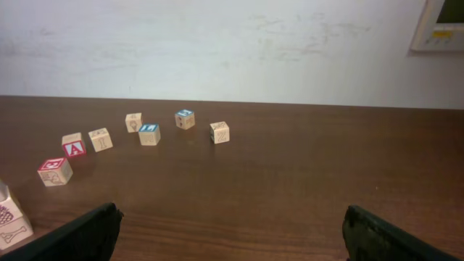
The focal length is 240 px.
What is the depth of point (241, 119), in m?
0.538
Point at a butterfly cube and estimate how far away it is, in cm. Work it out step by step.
Position in the image: (148, 131)
Opposite edges: (149, 124), (149, 145)
Apparent span = 145 - 124 = 21 px
Real span ~ 4.0 cm
Depth = focal length * real span / apparent span = 240 * 4.0 / 21 = 45.7 cm
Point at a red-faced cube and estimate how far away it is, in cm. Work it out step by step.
Position in the image: (55, 171)
Opposite edges: (53, 158), (57, 185)
Apparent span = sqrt((57 - 53)**2 + (185 - 158)**2) = 27 px
Real span ~ 4.1 cm
Depth = focal length * real span / apparent span = 240 * 4.1 / 27 = 36.4 cm
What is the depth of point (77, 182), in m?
0.363
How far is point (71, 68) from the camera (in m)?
0.628
